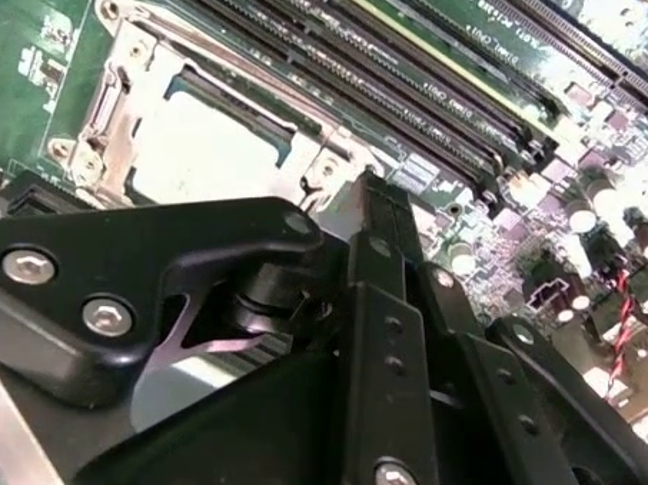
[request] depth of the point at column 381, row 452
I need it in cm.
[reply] 6.7
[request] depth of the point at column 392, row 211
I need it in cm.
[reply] 14.4
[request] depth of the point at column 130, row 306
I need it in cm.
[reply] 7.6
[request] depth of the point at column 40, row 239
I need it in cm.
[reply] 7.9
